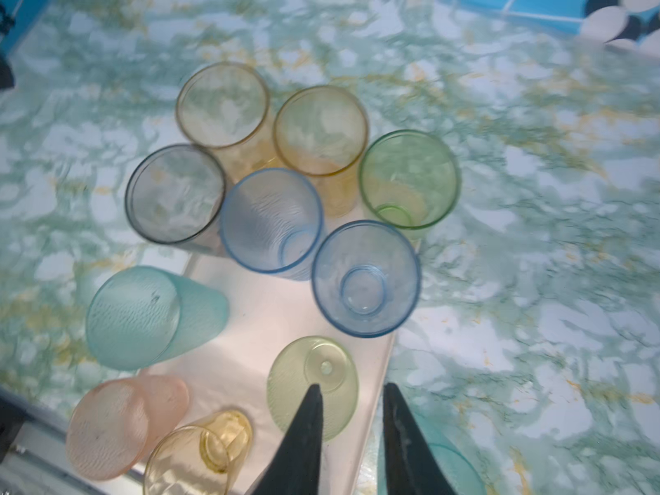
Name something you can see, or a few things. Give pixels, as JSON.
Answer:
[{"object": "yellow-green glass", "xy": [333, 378]}]

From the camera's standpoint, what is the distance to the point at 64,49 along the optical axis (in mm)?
454

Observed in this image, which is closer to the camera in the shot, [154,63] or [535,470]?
[535,470]

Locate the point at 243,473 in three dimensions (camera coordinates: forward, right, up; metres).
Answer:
(0.308, -0.092, -0.227)

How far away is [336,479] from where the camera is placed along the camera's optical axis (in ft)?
0.99

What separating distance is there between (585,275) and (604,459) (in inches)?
7.52

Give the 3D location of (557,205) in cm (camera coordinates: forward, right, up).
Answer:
(35.9, 30.9, 5.3)

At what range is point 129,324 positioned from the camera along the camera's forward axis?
0.781 feet

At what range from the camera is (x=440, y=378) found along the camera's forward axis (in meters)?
0.32

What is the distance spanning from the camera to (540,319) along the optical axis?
32.8 cm

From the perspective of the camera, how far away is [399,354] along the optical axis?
329 millimetres

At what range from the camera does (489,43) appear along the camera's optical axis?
42.4 cm

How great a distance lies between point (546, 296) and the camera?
334 mm

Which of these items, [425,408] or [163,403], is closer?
[163,403]

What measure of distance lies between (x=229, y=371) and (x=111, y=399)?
108 mm

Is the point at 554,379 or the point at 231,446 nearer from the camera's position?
the point at 231,446

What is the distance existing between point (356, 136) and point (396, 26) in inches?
12.51

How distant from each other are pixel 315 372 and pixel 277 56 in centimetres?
43.2
